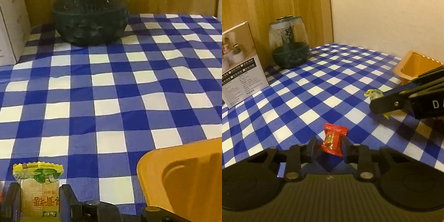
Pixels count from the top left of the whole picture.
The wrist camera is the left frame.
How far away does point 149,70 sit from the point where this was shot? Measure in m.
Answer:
Somewhere near 0.363 m.
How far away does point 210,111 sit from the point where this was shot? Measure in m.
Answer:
Somewhere near 0.296 m.
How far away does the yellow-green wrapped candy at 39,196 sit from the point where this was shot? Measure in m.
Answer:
Somewhere near 0.132 m.
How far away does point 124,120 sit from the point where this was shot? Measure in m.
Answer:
Somewhere near 0.286 m.
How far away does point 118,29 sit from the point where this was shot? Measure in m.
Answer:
Somewhere near 0.421 m.
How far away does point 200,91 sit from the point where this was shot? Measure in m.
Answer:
Somewhere near 0.326 m.
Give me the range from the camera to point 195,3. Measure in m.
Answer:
About 0.528 m.
